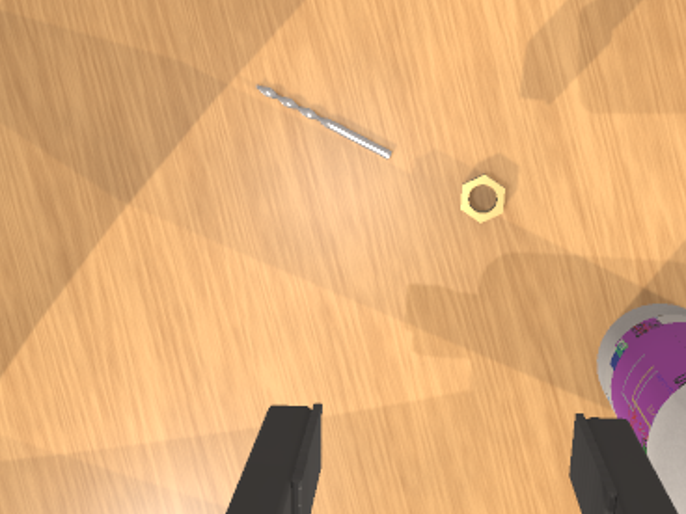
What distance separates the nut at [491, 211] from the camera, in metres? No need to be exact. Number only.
0.23
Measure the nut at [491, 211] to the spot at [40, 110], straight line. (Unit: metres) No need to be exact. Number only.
0.19
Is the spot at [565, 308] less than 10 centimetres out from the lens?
no
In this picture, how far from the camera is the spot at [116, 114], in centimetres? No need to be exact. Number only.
26
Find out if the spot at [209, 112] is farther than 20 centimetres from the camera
yes
